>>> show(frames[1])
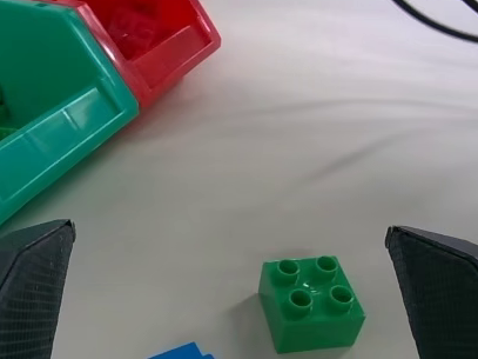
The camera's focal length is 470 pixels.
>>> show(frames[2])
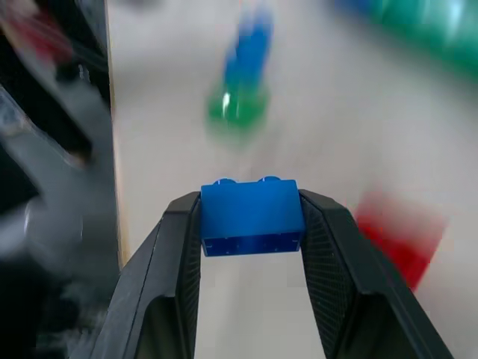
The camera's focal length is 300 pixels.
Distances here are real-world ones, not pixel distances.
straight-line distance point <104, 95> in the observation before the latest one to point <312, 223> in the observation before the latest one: 13.4 centimetres
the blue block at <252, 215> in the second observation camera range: 9.1 centimetres
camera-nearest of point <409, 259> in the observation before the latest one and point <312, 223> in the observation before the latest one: point <409, 259> in the observation before the latest one
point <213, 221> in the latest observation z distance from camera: 9.1 centimetres
